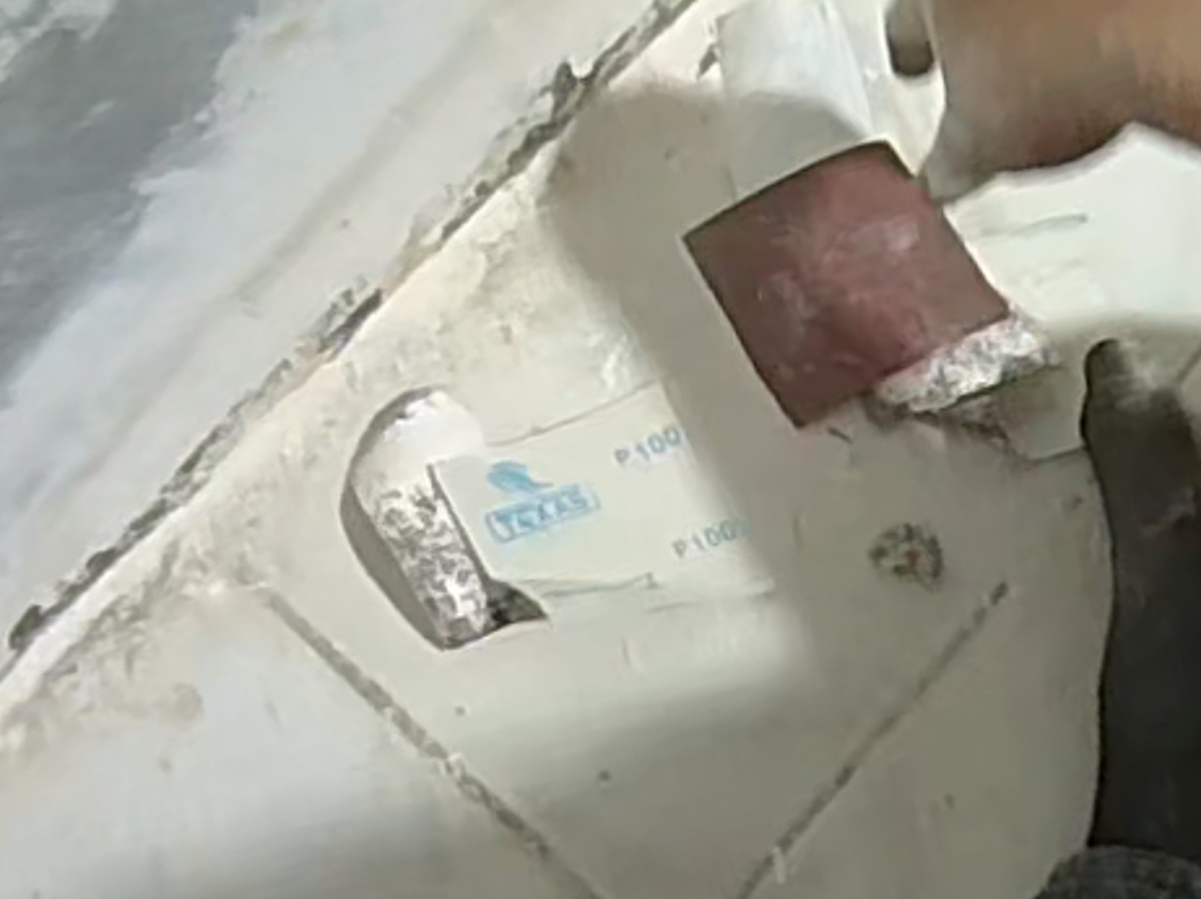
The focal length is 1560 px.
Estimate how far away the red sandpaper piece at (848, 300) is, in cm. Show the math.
Edge pixels: (737, 338), (947, 218)
True size ≈ 9.6 cm
Size in the image = sqrt((947 - 737)^2 + (338 - 218)^2) = 242 px
Distance from the camera = focal length * true size / size in the image = 1560 * 9.6 / 242 = 61.9 cm
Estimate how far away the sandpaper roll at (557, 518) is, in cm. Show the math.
Edge pixels: (350, 538), (709, 471)
True size ≈ 13.8 cm
Size in the image = sqrt((709 - 350)^2 + (538 - 471)^2) = 365 px
Distance from the camera = focal length * true size / size in the image = 1560 * 13.8 / 365 = 59.0 cm
